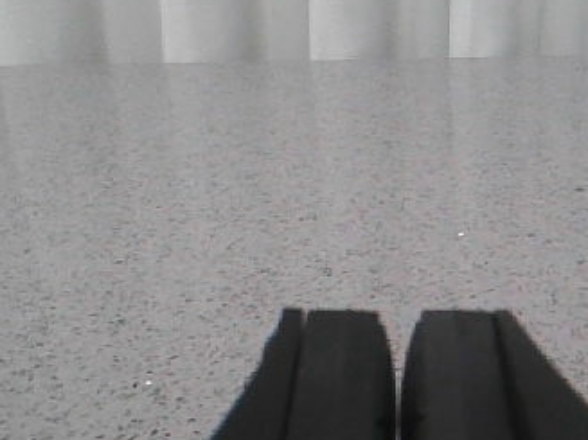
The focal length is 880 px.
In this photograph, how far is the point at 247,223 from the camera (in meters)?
0.45

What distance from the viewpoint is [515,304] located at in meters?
0.35

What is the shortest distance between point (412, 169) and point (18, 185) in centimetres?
22.5

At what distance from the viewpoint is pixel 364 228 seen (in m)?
0.43

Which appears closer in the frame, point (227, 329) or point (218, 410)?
point (218, 410)

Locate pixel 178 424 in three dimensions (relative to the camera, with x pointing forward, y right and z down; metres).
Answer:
(0.295, -0.036, 0.065)

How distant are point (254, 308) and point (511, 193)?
0.17 m

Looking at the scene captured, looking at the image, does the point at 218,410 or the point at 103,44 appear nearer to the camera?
the point at 218,410

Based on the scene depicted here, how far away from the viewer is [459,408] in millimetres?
93

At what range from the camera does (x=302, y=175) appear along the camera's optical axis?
20.15 inches

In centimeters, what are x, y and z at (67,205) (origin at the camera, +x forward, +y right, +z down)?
(49.1, -12.0, -0.8)

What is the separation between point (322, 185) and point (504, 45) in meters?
0.37

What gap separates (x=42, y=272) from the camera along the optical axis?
1.361 feet

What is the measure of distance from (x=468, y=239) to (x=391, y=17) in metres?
0.43

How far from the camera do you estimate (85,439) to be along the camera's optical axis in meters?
0.29

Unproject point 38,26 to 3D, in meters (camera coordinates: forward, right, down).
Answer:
(0.834, -0.231, -0.178)

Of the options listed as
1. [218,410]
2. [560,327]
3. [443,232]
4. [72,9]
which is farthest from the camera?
[72,9]

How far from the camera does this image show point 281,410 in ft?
0.30

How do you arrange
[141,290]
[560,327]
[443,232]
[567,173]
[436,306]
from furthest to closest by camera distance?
[567,173], [443,232], [141,290], [436,306], [560,327]

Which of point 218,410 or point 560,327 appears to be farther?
point 560,327

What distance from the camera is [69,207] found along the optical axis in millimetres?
491

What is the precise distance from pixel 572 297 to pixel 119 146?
336 mm
